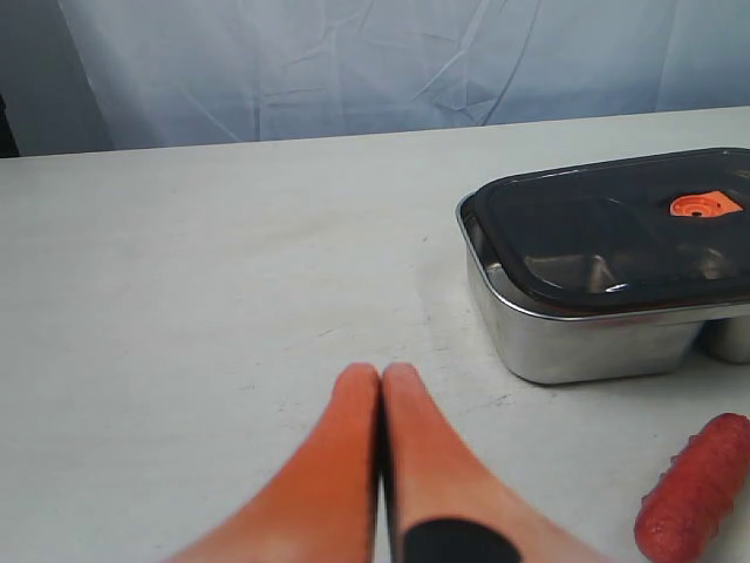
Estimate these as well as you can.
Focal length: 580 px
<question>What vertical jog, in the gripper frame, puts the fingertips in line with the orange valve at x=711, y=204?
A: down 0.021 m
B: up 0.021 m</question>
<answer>A: down 0.021 m</answer>
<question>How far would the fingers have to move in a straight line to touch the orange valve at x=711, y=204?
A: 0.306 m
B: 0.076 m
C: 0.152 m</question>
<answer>A: 0.306 m</answer>
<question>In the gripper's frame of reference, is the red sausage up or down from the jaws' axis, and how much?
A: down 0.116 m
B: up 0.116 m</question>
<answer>A: down 0.116 m</answer>
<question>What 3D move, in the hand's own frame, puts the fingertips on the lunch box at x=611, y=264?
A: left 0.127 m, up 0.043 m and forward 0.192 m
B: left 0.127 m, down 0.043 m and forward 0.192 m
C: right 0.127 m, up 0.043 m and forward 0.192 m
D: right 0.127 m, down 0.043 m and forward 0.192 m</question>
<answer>D: right 0.127 m, down 0.043 m and forward 0.192 m</answer>
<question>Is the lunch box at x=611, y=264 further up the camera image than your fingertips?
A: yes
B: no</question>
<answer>A: yes</answer>
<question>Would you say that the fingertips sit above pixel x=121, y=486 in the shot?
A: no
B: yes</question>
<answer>B: yes</answer>
